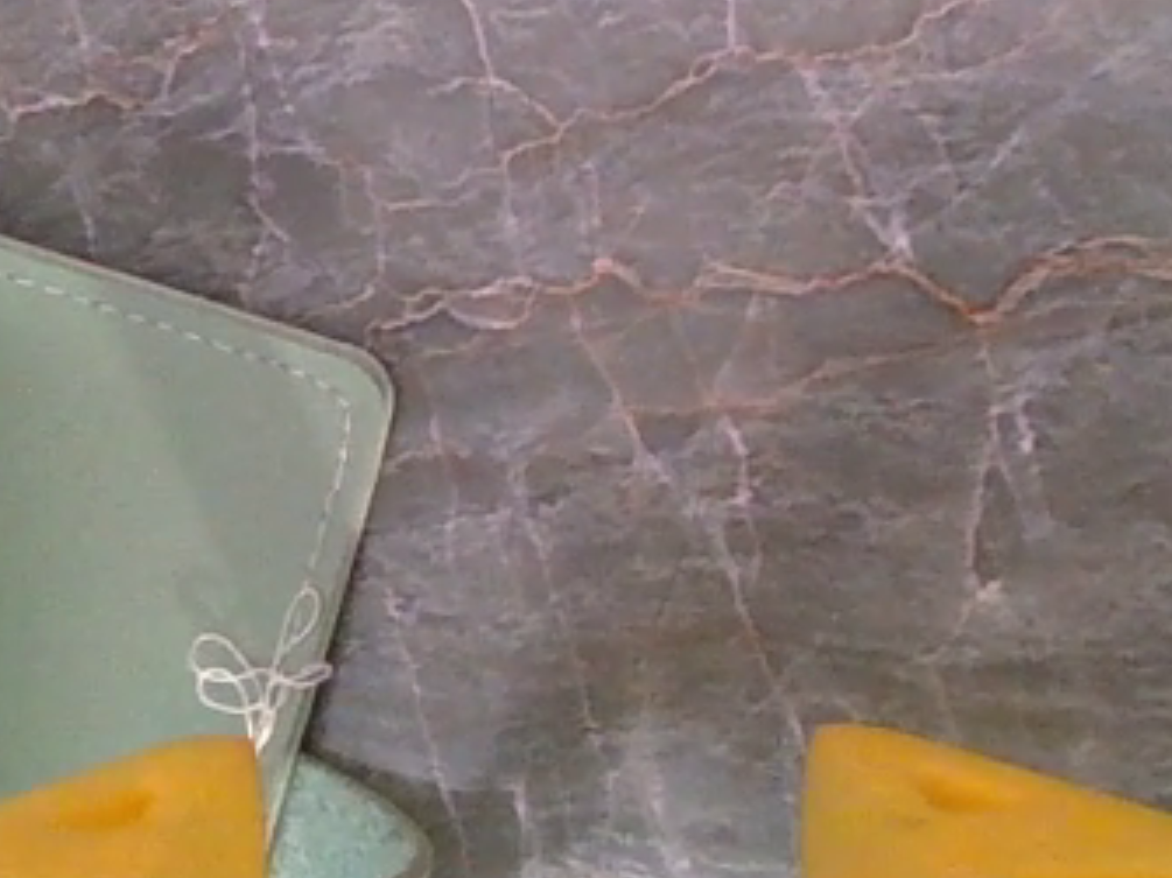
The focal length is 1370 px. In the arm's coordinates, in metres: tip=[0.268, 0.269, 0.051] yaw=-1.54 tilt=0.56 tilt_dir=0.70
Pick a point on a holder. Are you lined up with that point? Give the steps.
Holder: at (54, 480)
Where the gripper would land: (661, 652)
Gap right in the image ≈ -0.065 m
Gap up in the image ≈ 0.013 m
Image right, in the arm's axes = (cos(yaw), sin(yaw)) = (cos(-1.54), sin(-1.54)) = (0.031, -1.000)
Image up, in the arm's axes = (-sin(yaw), cos(yaw)) = (1.000, 0.031)
Move = gap right × image right + gap up × image up = -0.065 × (0.031, -1.000) + 0.013 × (1.000, 0.031) = (0.011, 0.065) m
Goal = tip + move = (0.268, 0.269) + (0.011, 0.065) = (0.279, 0.334) m
Length of the move = √(0.011² + 0.065²) = 0.066 m
Lined up (within 0.02 m)? 0.066 ≥ 0.02, so no
